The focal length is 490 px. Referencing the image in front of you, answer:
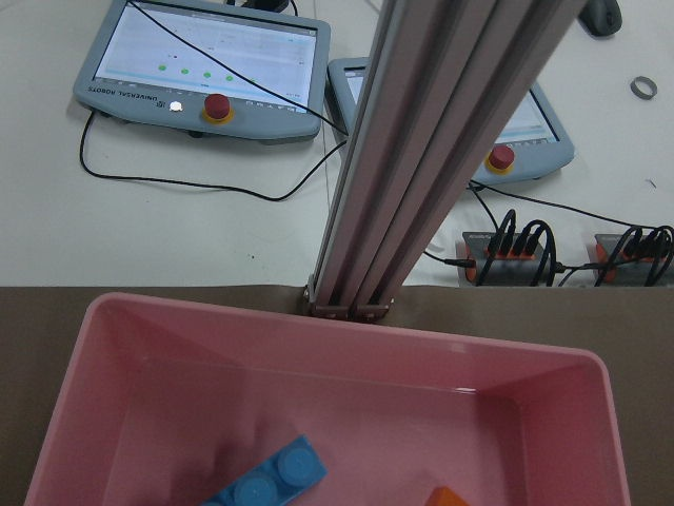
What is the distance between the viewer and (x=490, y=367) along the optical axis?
34.5 cm

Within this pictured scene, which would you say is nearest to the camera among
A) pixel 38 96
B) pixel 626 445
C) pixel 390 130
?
pixel 390 130

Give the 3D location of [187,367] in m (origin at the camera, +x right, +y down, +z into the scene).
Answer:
(-0.114, 0.085, 0.372)

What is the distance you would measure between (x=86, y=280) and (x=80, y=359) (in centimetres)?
26.1

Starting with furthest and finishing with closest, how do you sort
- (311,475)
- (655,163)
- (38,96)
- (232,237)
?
(655,163), (38,96), (232,237), (311,475)

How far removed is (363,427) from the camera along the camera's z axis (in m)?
0.371

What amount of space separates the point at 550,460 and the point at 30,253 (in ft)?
1.708

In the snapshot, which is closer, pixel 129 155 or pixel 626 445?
pixel 626 445

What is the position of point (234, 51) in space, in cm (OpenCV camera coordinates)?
(-13.6, -27.0, 64.6)

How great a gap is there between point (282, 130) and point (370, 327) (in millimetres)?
362

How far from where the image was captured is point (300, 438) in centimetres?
34.3

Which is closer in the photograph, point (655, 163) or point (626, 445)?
point (626, 445)

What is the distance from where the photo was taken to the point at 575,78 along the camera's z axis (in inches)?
30.07

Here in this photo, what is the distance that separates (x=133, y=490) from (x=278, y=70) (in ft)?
1.679

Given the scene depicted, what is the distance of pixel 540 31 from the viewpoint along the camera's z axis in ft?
0.572

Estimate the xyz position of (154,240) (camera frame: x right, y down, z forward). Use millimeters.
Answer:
(-201, -16, 537)

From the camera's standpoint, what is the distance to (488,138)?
22.1 centimetres

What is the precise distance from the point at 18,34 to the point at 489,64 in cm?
70.0

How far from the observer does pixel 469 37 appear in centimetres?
18.0

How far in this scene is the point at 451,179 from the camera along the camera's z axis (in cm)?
24.8

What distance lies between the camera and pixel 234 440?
0.354 metres

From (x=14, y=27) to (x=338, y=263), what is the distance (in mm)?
627

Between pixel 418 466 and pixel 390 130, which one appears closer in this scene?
pixel 390 130
